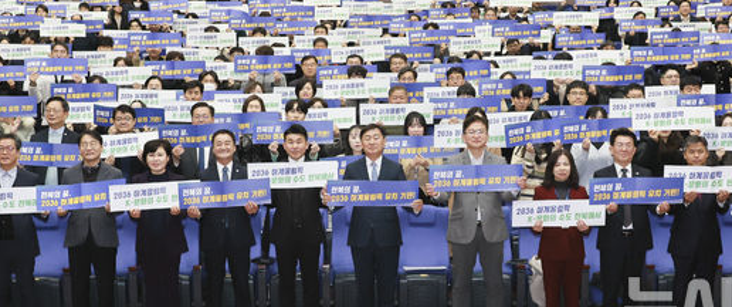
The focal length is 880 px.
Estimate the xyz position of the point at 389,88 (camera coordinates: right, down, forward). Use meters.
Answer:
(0.25, -0.69, 9.50)

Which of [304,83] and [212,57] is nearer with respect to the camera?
[304,83]

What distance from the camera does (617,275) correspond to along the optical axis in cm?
660

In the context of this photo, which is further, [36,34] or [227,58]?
[36,34]

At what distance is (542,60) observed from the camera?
10.3 meters

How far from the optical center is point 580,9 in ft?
57.5

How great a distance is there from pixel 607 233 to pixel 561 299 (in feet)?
1.99

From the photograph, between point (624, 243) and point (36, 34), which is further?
point (36, 34)

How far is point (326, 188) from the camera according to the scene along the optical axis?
255 inches

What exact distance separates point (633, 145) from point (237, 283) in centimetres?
312

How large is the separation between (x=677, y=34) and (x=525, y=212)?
7.43 metres

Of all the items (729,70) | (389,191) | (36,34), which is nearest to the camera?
(389,191)

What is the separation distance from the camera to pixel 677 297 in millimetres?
6689

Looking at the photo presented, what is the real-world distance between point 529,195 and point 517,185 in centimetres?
106

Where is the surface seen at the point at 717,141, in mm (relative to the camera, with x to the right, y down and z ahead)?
(2916, -100, 7356)

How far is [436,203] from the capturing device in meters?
7.84

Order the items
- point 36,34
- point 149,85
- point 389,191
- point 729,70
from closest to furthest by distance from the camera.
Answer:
point 389,191, point 149,85, point 729,70, point 36,34

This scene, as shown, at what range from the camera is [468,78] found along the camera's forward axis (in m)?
10.7

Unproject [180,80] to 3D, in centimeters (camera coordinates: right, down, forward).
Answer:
(-240, -94, 1141)

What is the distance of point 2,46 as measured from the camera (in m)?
11.8

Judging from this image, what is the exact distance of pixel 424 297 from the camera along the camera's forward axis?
699 centimetres

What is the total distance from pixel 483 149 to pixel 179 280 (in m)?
2.55

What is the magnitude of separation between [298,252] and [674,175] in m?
2.81
